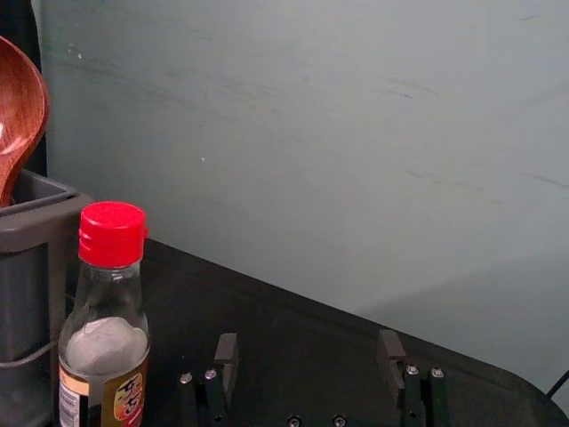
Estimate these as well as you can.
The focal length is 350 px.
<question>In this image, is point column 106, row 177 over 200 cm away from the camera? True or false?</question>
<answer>False</answer>
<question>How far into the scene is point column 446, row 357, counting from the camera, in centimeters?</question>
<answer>39.4 cm</answer>
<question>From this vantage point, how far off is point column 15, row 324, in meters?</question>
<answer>0.185 m</answer>
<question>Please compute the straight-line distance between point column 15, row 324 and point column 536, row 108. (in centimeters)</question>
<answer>70.7 cm</answer>
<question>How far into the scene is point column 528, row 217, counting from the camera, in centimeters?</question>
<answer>61.3 cm</answer>
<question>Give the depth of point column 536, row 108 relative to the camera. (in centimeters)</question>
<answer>56.1 cm</answer>
